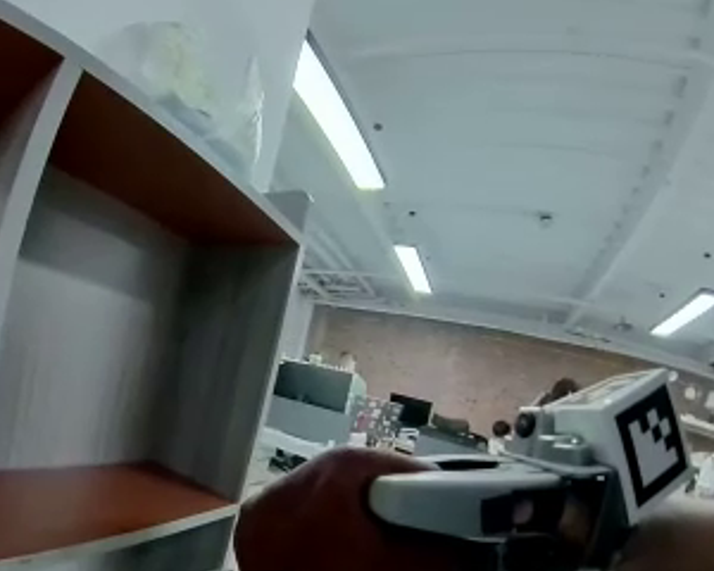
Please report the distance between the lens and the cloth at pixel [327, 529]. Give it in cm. 16.8cm
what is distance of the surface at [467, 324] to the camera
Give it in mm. 4958mm
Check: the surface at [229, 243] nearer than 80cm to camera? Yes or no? yes
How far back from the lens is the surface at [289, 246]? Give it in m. 0.375m
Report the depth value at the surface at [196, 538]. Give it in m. 0.292m
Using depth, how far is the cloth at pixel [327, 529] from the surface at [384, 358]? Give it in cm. 499.4cm
